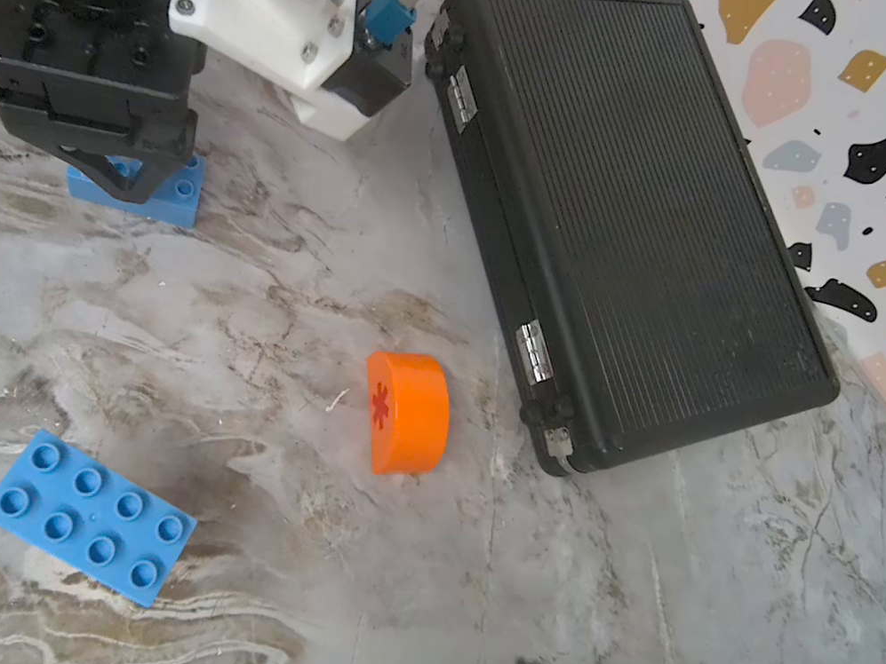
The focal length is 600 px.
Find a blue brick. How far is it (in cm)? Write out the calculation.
Location: (62, 500)
Edge pixels: (9, 471), (173, 565)
Apparent size = sqrt((173 - 9)**2 + (565 - 471)**2) = 189 px
True size ~ 6.3 cm
Distance = focal length * true size / apparent size = 600 * 6.3 / 189 = 20.0 cm
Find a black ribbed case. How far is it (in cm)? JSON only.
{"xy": [655, 311], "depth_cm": 35.3}
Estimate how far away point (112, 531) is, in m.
0.210
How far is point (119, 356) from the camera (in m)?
0.301
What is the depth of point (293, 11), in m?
0.225
